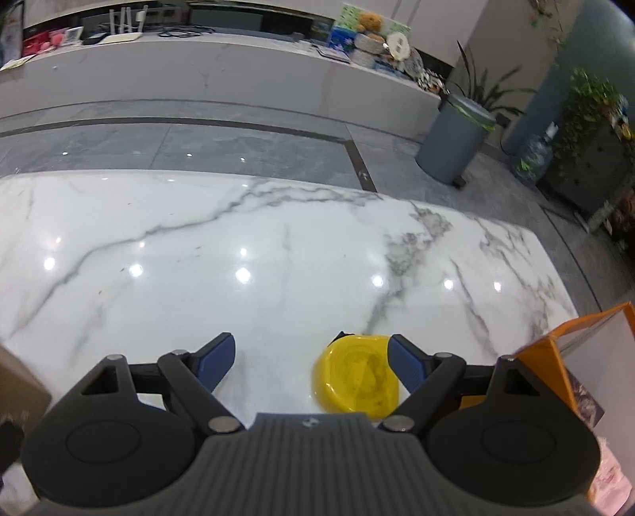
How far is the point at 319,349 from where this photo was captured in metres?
0.180

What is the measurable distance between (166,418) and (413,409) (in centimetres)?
5.9

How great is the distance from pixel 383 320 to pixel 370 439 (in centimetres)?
14.9

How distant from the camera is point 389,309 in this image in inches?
8.07

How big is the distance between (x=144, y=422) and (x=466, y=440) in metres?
0.071

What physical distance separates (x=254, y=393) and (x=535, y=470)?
5.84 inches

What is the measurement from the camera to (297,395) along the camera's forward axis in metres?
0.159

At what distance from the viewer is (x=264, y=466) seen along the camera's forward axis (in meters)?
0.045

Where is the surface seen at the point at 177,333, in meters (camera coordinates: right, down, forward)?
(-0.092, 0.041, 0.170)

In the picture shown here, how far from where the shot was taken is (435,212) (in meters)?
0.290

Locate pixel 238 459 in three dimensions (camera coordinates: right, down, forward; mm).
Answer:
(-16, 36, 46)

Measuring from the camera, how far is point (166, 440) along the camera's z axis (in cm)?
4.8

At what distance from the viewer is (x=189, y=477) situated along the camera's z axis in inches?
1.55

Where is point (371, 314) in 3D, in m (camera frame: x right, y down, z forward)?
(0.034, 0.031, 0.200)

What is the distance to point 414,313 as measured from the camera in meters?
0.205

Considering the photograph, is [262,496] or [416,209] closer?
[262,496]

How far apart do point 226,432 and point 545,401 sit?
0.257 ft

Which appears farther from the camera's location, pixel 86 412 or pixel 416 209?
pixel 416 209

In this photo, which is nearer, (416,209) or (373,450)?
(373,450)

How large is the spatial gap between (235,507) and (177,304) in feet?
0.562

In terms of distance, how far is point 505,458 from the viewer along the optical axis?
4.1 cm
